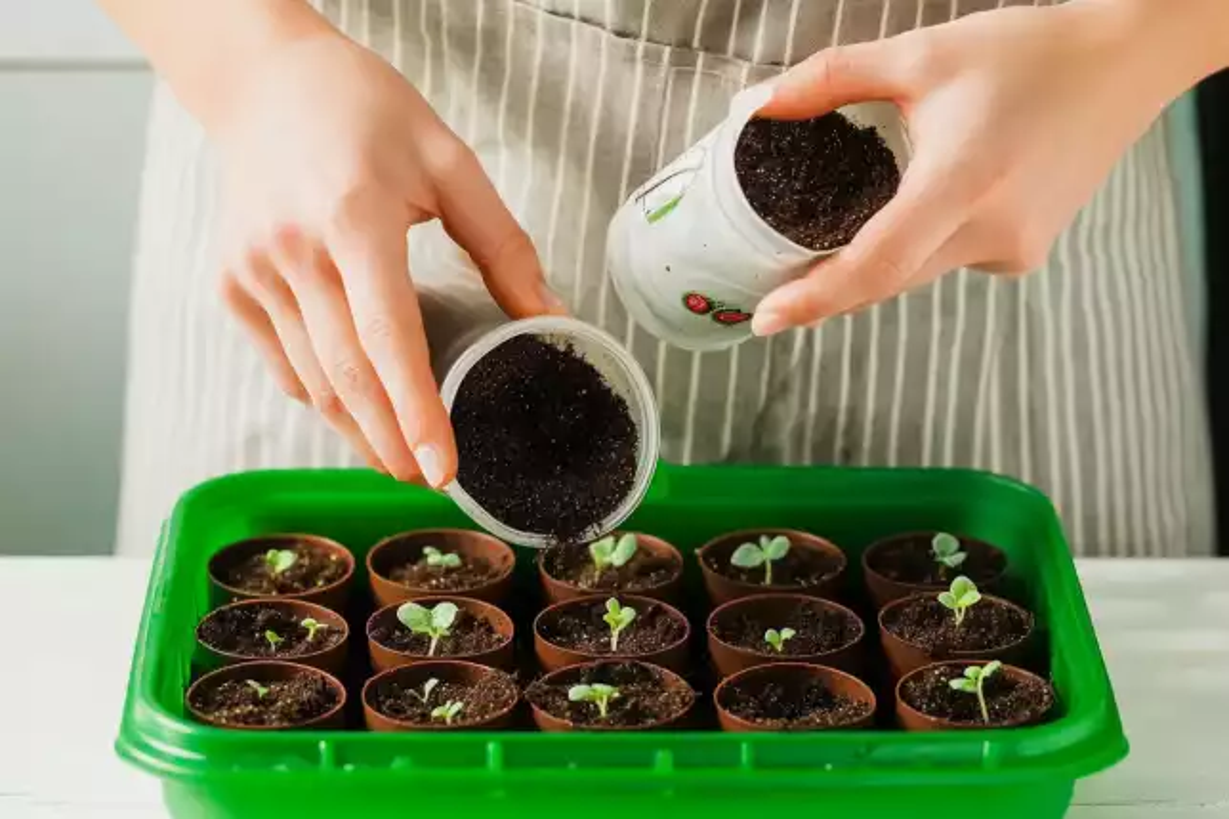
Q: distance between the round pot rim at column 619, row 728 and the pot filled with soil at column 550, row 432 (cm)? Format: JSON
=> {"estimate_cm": 12.1}
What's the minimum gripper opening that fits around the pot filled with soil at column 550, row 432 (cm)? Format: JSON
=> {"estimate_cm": 8.2}
